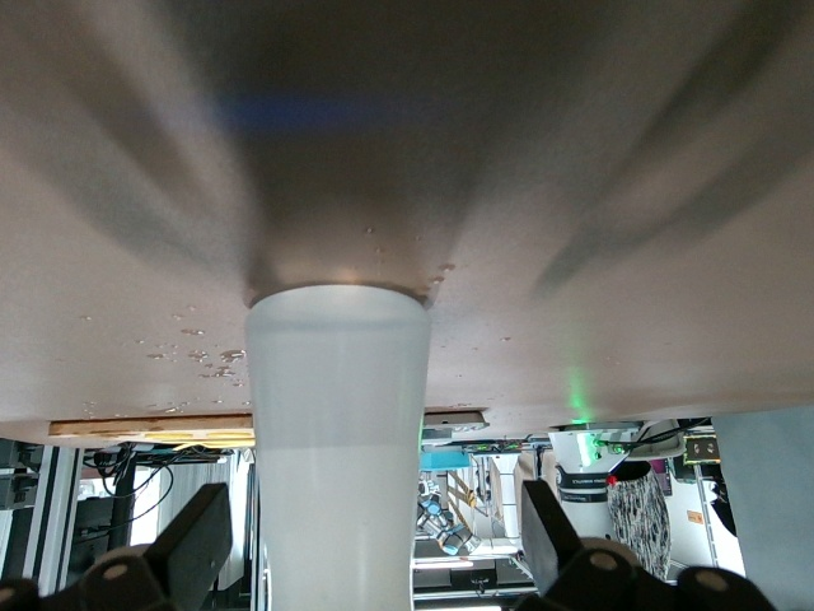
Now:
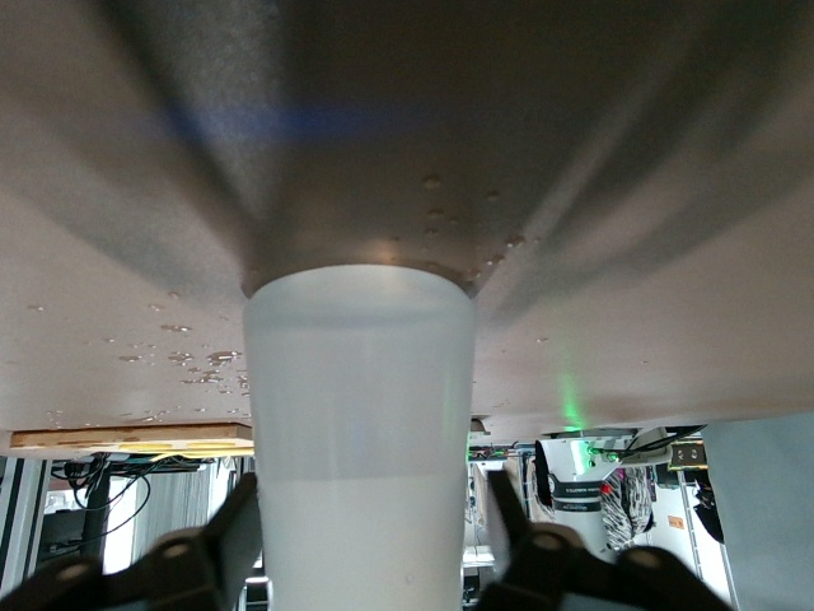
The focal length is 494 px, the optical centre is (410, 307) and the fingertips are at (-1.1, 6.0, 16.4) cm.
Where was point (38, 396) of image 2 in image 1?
[76, 389]
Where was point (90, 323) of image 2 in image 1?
[125, 329]
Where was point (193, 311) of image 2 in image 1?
[207, 318]
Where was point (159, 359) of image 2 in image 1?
[180, 357]
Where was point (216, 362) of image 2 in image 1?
[229, 358]
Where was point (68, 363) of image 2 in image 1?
[105, 360]
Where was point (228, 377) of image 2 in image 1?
[239, 371]
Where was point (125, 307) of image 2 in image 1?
[153, 316]
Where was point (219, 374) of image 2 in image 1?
[232, 369]
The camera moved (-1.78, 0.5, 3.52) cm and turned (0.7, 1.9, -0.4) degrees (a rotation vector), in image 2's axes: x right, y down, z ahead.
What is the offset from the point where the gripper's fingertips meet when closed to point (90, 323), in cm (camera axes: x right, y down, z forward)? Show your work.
Match in image 1: (125, 329)
Lens distortion: small
Corrected for the turn = (125, 329) rotated by (-0.7, -1.9, 0.4) degrees = (102, 333)
Disparity in x = 102 - 90 = 12 px
Pixels from centre = 102 - 410 = -308 px
Depth = (focal length * move right - pixels from centre * move ahead) / disparity = (494 * (-1.78) - (-308) * 3.52) / 12 = (-879.32 - (-1084.16)) / 12 = 204.84 / 12 = 17.1 cm
Right of the camera = (x - centre x) * depth / focal length = (90 - 410) * 17.1 / 494 = -11.1 cm
Down from the camera = (y - centre y) * depth / focal length = (323 - 307) * 17.1 / 494 = 0.6 cm
Offset = (right, down, depth) - fingertips = (-11.1, 0.6, 17.1) - (-1.1, 6.0, 16.4) = (-10.0, -5.4, 0.7) cm
Between the fingers? no
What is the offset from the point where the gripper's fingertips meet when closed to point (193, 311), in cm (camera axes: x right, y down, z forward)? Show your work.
Match in image 1: (207, 318)
Lens distortion: small
Corrected for the turn = (207, 318) rotated by (-0.7, -1.9, 0.4) degrees = (187, 323)
Disparity in y = 323 - 311 = 12 px
Pixels from centre = 323 - 307 = 16 px
Depth = (focal length * move down - pixels from centre * move ahead) / disparity = (494 * 0.5 - 16 * 3.52) / 12 = (247 - 56.32) / 12 = 190.68 / 12 = 15.9 cm
Right of the camera = (x - centre x) * depth / focal length = (193 - 410) * 15.9 / 494 = -7.0 cm
Down from the camera = (y - centre y) * depth / focal length = (311 - 307) * 15.9 / 494 = 0.1 cm
Offset = (right, down, depth) - fingertips = (-7.0, 0.1, 15.9) - (-1.1, 6.0, 16.4) = (-5.9, -5.9, -0.5) cm
Between the fingers? no
